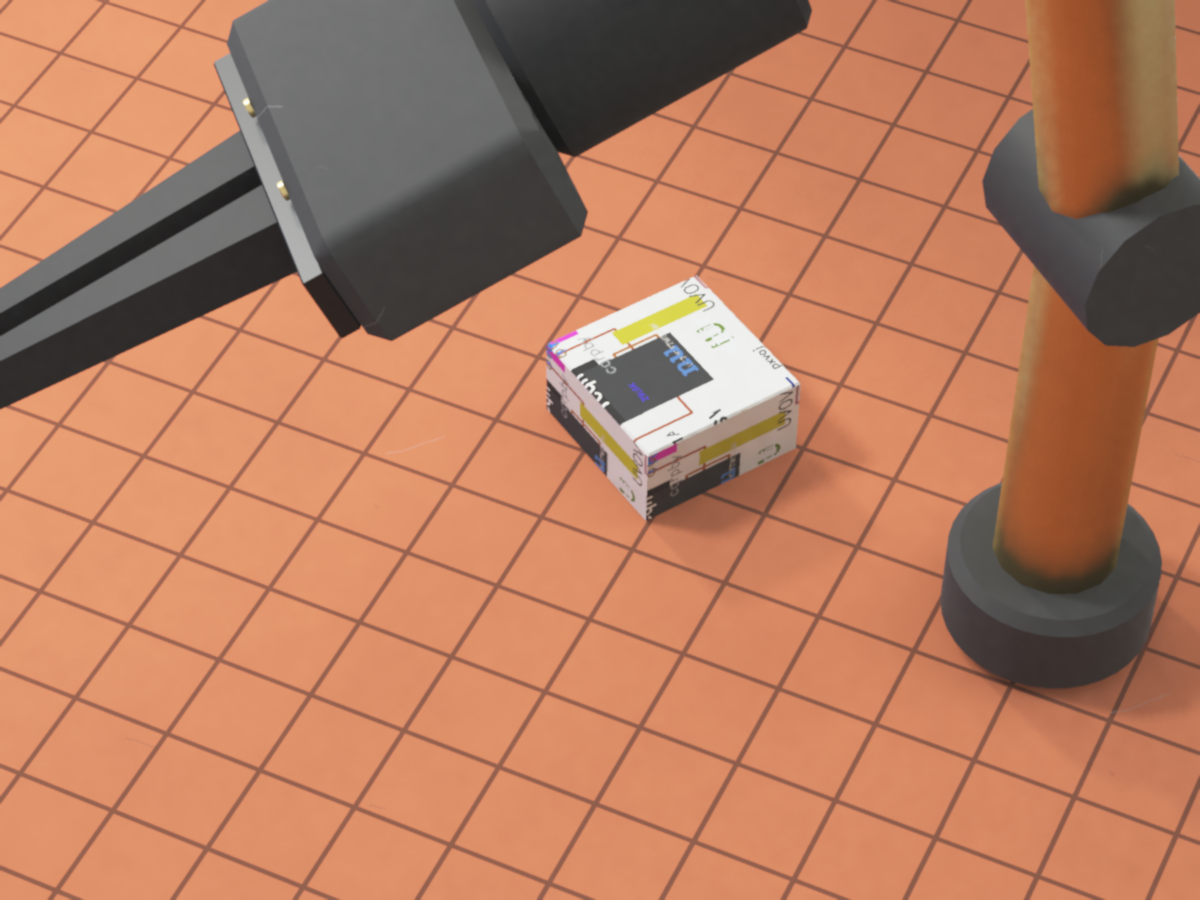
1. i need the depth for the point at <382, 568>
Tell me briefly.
It's about 3.9 ft away.
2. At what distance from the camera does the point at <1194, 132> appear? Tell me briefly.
4.4 ft from the camera.
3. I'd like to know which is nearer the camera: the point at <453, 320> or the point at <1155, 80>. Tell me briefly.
Pretty sure it's the point at <1155, 80>.
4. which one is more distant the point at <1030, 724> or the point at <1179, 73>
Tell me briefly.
The farther one is the point at <1179, 73>.
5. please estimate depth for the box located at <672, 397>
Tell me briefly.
Close to 3.9 ft.
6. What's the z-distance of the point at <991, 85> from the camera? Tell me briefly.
Roughly 4.5 ft.
